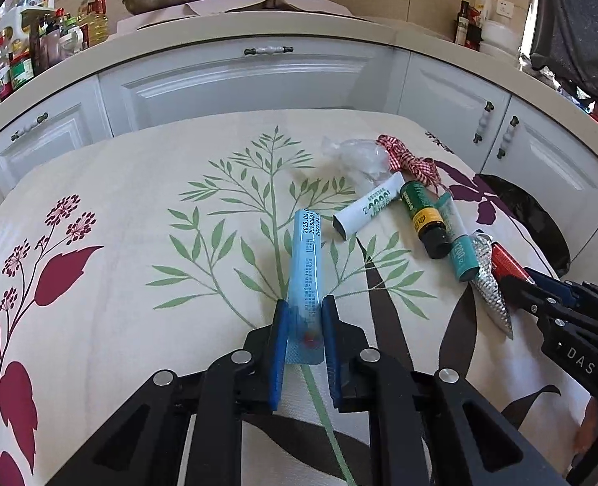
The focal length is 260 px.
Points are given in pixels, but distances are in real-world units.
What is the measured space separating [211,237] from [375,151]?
15.6 centimetres

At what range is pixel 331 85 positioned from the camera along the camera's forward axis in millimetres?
623

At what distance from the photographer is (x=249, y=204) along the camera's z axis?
0.20 m

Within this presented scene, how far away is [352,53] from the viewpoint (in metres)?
0.56

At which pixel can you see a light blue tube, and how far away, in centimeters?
[304, 264], 13.7 centimeters

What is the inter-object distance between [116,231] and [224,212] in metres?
0.10

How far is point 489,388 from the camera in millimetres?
104

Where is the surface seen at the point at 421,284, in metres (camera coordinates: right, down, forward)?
(0.082, 0.027, 0.156)

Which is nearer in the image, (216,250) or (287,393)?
(287,393)

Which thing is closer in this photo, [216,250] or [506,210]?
[216,250]

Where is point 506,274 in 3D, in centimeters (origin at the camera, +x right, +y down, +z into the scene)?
(15.0, 2.3, 14.0)

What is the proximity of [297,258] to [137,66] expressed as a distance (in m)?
0.55

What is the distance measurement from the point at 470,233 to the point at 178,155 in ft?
1.02

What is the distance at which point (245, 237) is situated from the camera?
0.18 m

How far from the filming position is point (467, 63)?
0.40m

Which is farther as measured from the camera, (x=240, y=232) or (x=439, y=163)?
(x=439, y=163)

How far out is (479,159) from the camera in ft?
1.69

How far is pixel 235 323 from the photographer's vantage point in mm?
134

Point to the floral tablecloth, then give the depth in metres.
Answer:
[113,297], 0.136 metres
